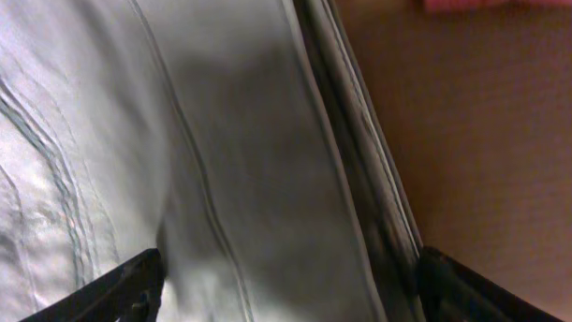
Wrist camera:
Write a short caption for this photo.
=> Grey stitched fabric on a brown surface, seen up close from a gripper's camera.
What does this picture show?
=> A close-up of grey fabric with stitched seams lying on a brown surface, with dark gripper tips at the bottom edge and a bit of red at the top.
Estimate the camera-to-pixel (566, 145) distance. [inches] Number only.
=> 3.2
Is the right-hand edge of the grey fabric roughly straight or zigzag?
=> Roughly straight
